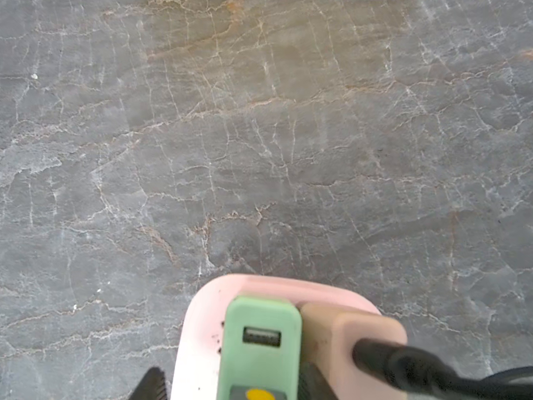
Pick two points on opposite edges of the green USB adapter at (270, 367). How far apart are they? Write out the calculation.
Real span ≈ 2.1 cm
Edge pixels: (220, 362), (298, 370)
Apparent span = √((298 - 220)² + (370 - 362)²) = 78 px
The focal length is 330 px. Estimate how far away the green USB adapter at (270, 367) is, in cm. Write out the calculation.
Depth = focal length · real span / apparent span = 330 · 2.1 / 78 = 8.9 cm
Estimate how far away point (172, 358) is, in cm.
17.9
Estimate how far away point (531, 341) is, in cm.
16.9
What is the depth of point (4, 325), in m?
0.19
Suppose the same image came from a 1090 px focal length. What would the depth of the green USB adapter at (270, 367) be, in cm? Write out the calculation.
Depth = focal length · real span / apparent span = 1090 · 2.1 / 78 = 29.3 cm
